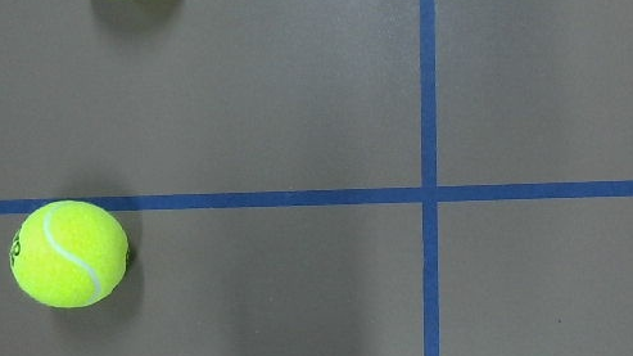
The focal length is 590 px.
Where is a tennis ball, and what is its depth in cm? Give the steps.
Pixel: (69, 247)
Edge pixels: (69, 201), (69, 306)
Size in the image = 306 - 201 = 105 px
Actual size: about 6.5 cm
Depth = focal length * actual size / size in the image = 590 * 6.5 / 105 = 36.5 cm
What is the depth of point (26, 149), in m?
0.420
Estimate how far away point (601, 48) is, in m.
0.384
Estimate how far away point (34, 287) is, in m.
0.353
